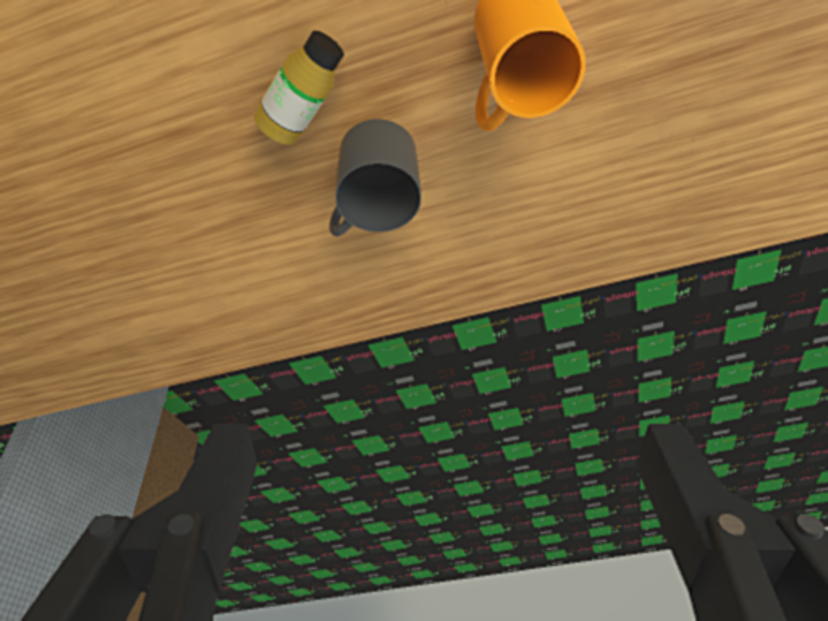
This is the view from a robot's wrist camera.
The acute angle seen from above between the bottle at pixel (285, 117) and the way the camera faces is 39°.
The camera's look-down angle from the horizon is 41°.
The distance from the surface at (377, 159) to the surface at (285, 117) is 8.4 cm.
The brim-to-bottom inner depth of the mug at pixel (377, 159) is 6.7 cm.
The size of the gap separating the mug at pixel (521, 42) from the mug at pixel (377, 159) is 6.8 cm.
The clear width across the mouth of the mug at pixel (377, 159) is 7.5 cm.
